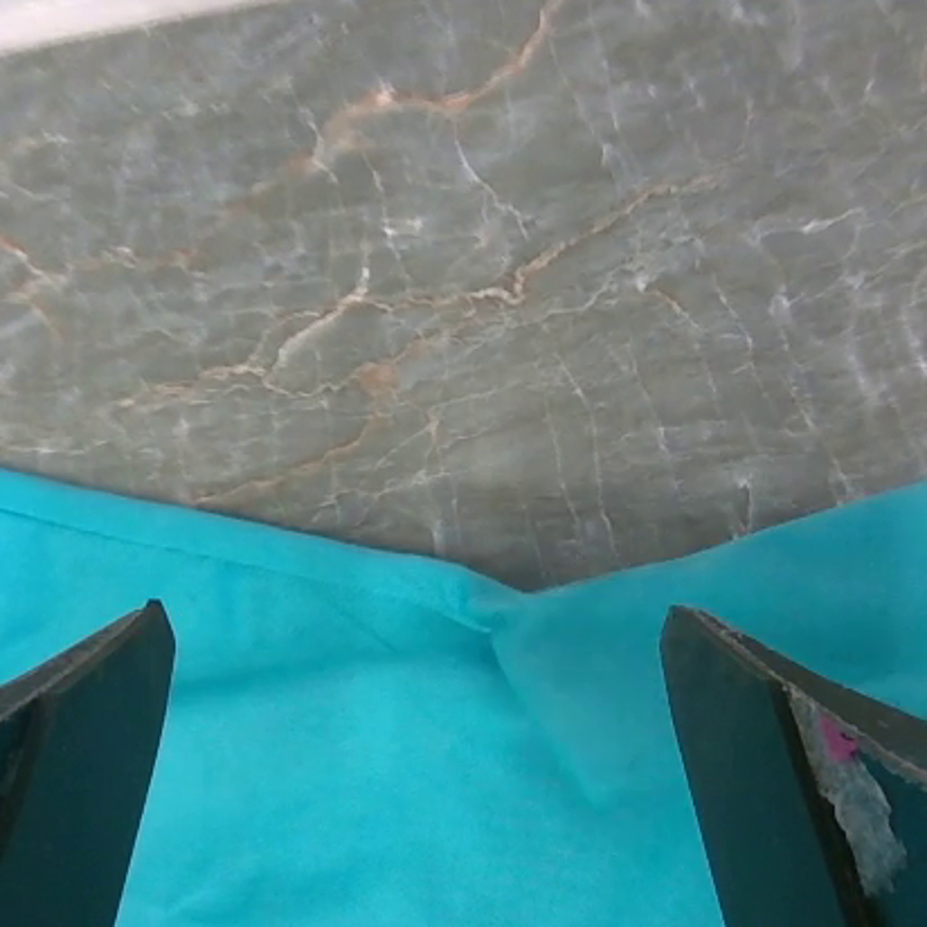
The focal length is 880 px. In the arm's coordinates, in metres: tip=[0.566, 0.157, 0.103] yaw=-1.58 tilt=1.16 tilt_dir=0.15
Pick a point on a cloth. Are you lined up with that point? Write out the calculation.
Cloth: pixel (419, 829)
Where the gripper would land if it went straight down: (524, 672)
Gap right in the picture ≈ -0.029 m
Gap up in the picture ≈ -0.038 m
Picture right, in the arm's axes = (cos(yaw), sin(yaw)) = (cos(-1.58), sin(-1.58)) = (-0.009, -1.000)
Picture up, in the arm's axes = (-sin(yaw), cos(yaw)) = (1.000, -0.009)
Move = gap right · picture right + gap up · picture up = -0.029 · (-0.009, -1.000) + (-0.038) · (1.000, -0.009) = (-0.038, 0.029) m
New position = tip + move = (0.566, 0.157) + (-0.038, 0.029) = (0.528, 0.186) m
Distance to move = √((-0.038)² + 0.029²) = 0.048 m
Lined up (within 0.02 m)? 0.048 ≥ 0.02, so no
